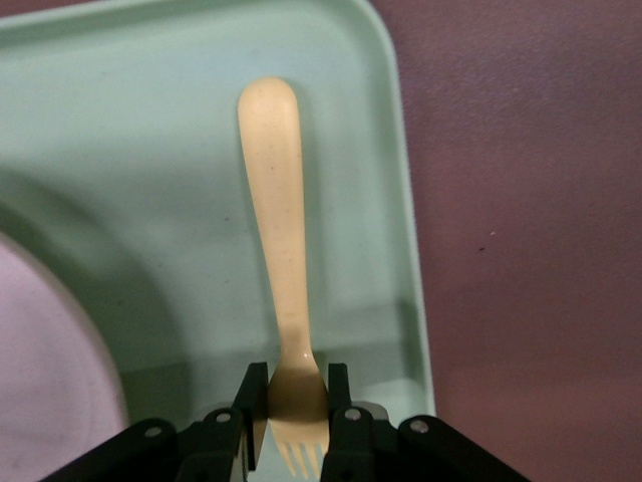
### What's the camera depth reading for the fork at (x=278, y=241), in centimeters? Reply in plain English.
The depth is 14.2 cm.

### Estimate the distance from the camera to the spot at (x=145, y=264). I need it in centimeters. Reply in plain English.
About 15.3 cm from the camera.

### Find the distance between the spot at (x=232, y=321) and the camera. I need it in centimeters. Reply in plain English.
16.0 cm, roughly.

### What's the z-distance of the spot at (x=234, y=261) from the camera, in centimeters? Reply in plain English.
Close to 15.4 cm.

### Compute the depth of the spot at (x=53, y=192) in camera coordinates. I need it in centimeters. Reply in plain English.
Roughly 14.4 cm from the viewpoint.

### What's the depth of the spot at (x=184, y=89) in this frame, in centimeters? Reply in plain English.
The depth is 13.6 cm.

